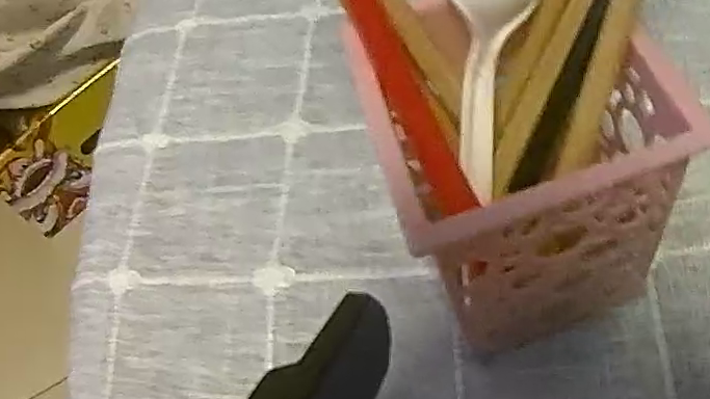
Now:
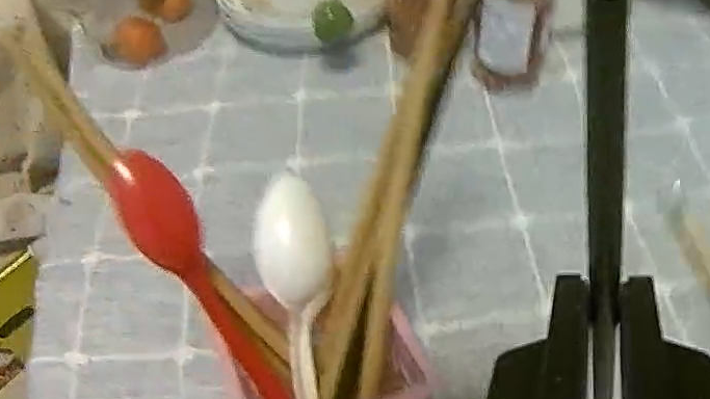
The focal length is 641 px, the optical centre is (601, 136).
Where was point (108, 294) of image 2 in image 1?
[205, 63]
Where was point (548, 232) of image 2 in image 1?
out of view
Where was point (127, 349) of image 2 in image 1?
[222, 126]
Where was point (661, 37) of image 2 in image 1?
out of view
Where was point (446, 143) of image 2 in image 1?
out of view
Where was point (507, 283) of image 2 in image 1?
out of view
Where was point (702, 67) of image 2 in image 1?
out of view
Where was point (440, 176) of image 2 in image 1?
out of view
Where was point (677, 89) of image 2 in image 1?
out of view
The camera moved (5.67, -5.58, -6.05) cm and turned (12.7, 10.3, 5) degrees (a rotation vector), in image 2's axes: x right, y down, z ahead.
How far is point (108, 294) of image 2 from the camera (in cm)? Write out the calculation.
Same point in image 1: (205, 63)
Lens distortion: too large to triangulate
Depth by eye ≈ 29.0 cm
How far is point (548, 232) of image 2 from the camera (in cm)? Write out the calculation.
Same point in image 1: out of view, so can't triangulate
Depth by eye ≈ 40.1 cm
